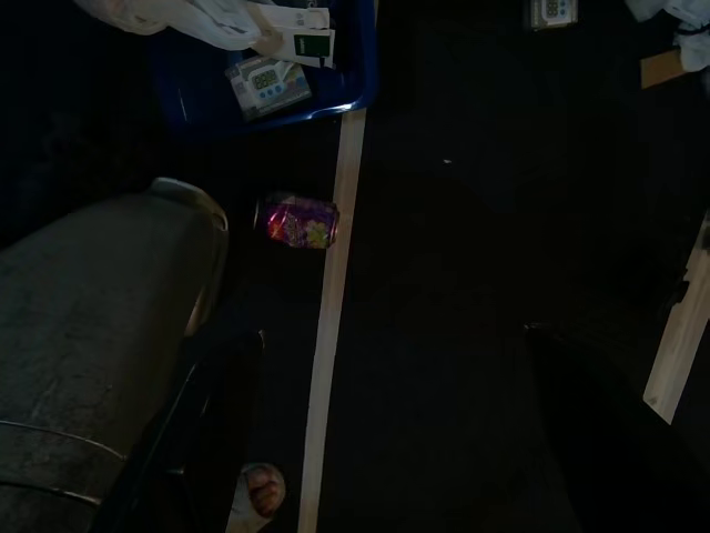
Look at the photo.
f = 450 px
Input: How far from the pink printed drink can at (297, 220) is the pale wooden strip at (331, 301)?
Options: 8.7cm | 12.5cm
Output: 12.5cm
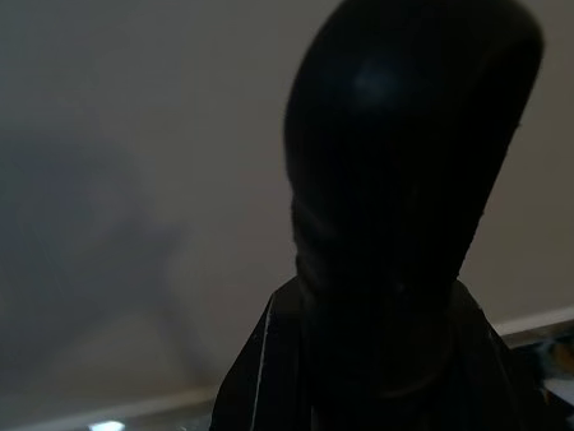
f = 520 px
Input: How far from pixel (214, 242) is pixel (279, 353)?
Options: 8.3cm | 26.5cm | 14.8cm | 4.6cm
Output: 26.5cm
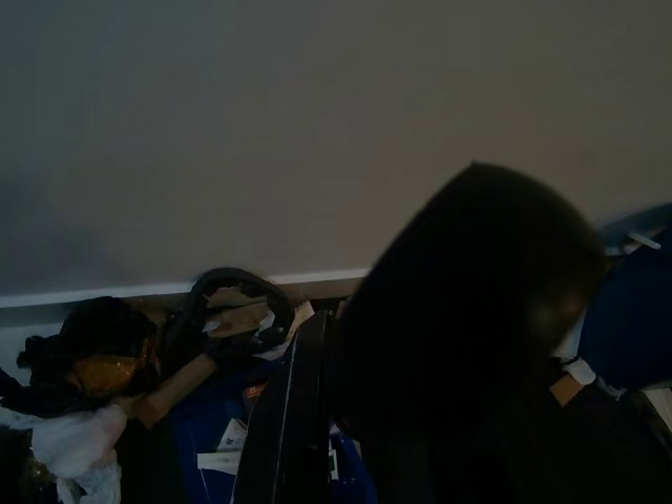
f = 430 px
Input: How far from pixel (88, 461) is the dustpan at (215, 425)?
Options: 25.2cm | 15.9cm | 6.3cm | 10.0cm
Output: 15.9cm
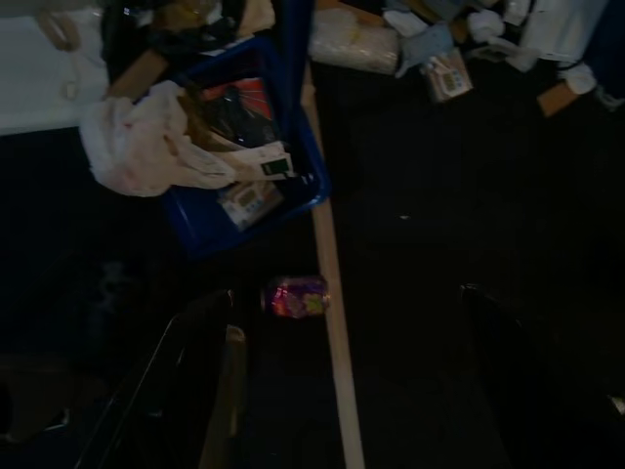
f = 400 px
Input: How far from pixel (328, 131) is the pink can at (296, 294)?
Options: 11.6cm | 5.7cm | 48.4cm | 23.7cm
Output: 23.7cm
